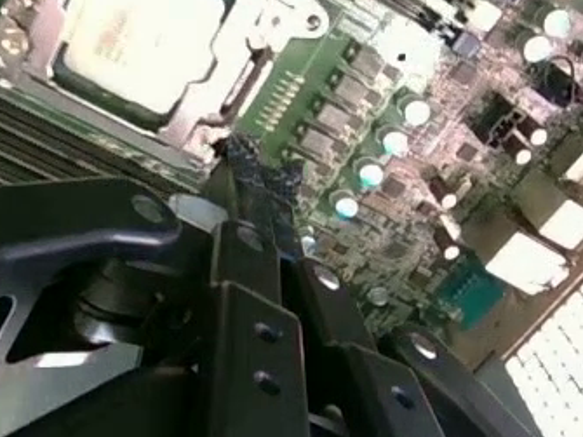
What is the depth value of the point at (209, 216)? Report lengths in cm.
It's 13.1 centimetres away.
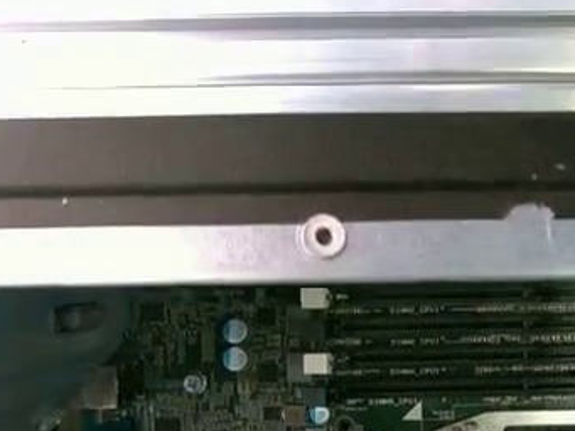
What is the depth value of the point at (208, 379)? Report lengths in cm.
It's 22.1 centimetres away.
